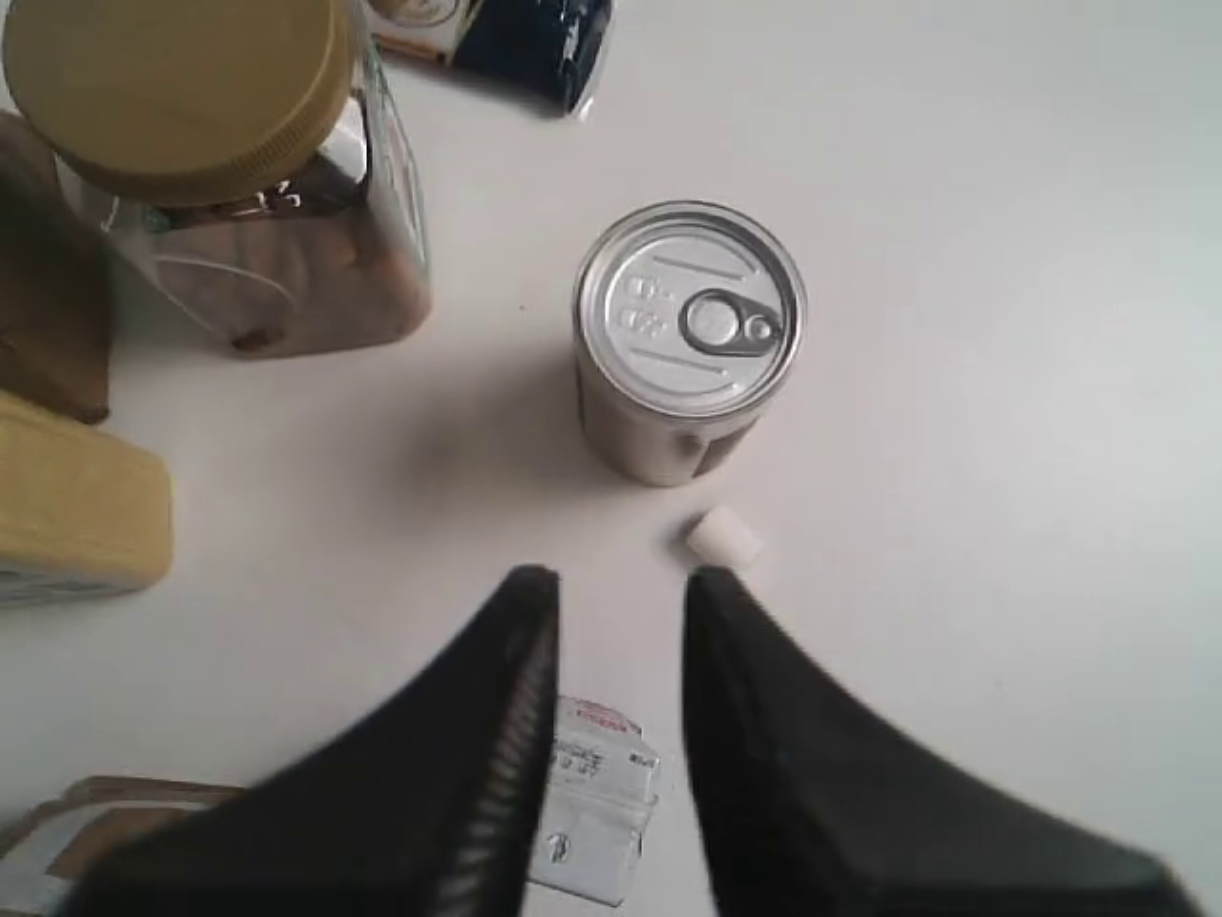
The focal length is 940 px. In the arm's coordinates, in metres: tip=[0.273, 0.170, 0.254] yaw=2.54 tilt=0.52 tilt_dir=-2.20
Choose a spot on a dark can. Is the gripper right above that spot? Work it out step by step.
Dark can: pixel (688, 335)
Where the gripper would land: (589, 609)
Gap right in the image ≈ 0.027 m
Gap up in the image ≈ 0.088 m
Image right, in the arm's axes = (cos(yaw), sin(yaw)) = (cos(2.54), sin(2.54)) = (-0.824, 0.566)
Image up, in the arm's axes = (-sin(yaw), cos(yaw)) = (-0.566, -0.824)
Move = gap right × image right + gap up × image up = 0.027 × (-0.824, 0.566) + 0.088 × (-0.566, -0.824) = (-0.072, -0.057) m
Target = tip + move = (0.273, 0.170) + (-0.072, -0.057) = (0.201, 0.113) m
Distance to move = √((-0.072)² + (-0.057)²) = 0.092 m
Lined up (within 0.02 m)? 0.092 ≥ 0.02, so no
